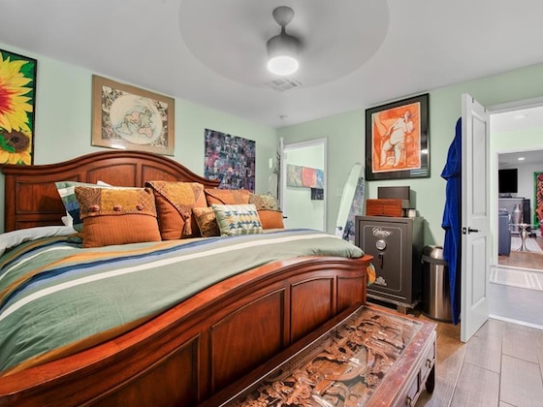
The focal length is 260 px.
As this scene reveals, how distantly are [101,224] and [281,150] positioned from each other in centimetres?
284

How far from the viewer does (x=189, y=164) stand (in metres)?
3.23

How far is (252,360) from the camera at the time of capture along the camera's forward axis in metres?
1.12

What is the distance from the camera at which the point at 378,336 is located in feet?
4.36

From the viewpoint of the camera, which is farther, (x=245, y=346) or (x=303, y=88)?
(x=303, y=88)

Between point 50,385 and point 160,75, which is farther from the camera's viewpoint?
point 160,75

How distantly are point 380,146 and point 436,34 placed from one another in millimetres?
1442

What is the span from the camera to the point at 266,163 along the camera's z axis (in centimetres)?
418

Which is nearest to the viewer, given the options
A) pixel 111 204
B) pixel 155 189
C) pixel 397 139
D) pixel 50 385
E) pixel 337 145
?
pixel 50 385

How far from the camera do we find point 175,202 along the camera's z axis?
2086mm

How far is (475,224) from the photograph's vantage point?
2.32m

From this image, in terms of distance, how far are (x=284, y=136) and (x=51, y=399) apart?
4.06 metres

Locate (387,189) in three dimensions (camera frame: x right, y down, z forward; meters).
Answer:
(1.40, -0.17, 3.10)

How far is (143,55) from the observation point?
225 cm

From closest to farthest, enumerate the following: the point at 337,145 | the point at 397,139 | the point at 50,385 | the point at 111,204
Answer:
the point at 50,385 < the point at 111,204 < the point at 397,139 < the point at 337,145

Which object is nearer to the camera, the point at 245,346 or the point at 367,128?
the point at 245,346

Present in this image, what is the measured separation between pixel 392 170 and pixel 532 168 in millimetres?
8334

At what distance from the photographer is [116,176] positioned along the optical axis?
101 inches

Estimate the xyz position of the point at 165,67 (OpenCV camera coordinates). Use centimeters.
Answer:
(-98, -126, 243)

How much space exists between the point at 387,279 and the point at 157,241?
2371 mm

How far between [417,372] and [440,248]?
1.84 metres

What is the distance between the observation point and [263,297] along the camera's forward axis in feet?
3.76

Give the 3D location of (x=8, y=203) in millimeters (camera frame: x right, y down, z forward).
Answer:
(-2026, 3, 2067)
